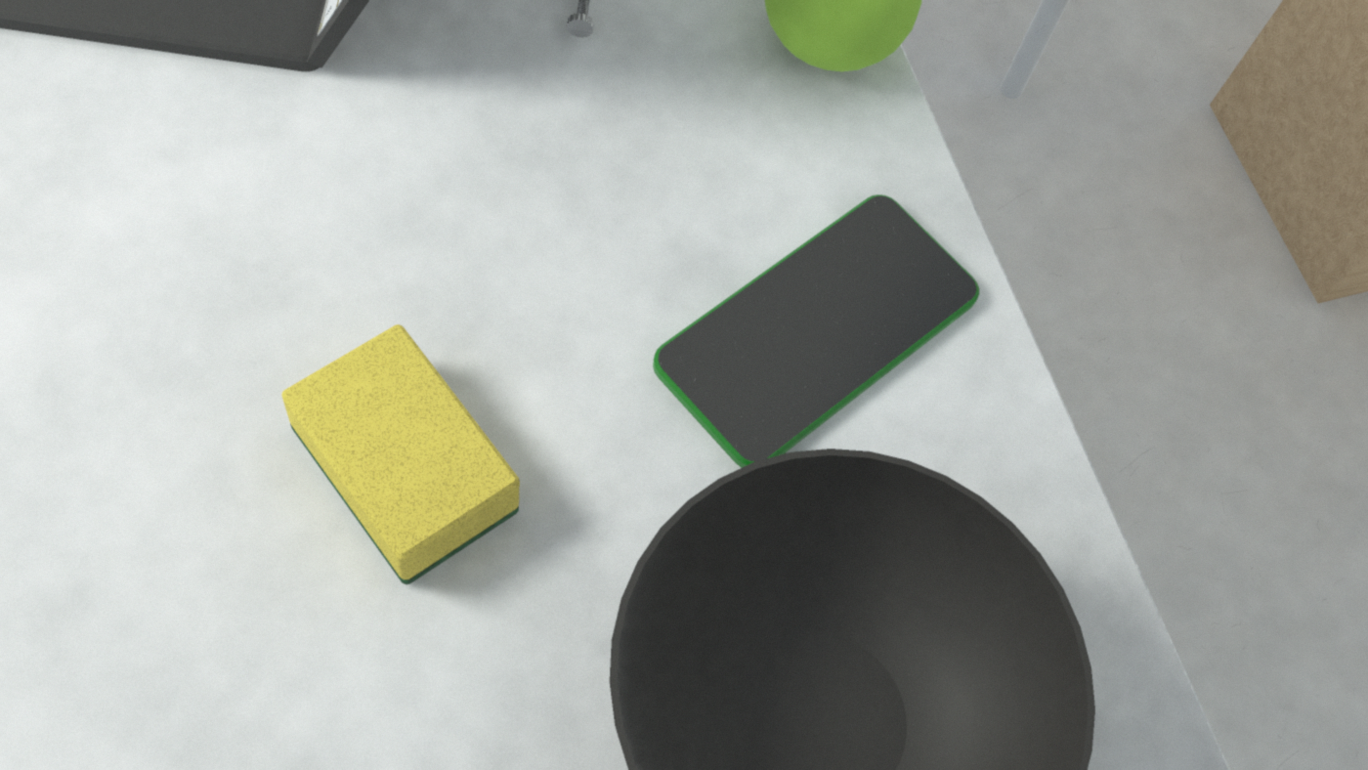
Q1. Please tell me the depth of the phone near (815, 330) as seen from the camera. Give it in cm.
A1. 71.3 centimetres.

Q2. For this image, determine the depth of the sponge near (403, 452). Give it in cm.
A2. 63.2 centimetres.

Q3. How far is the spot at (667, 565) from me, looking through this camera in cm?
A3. 60.8 centimetres.

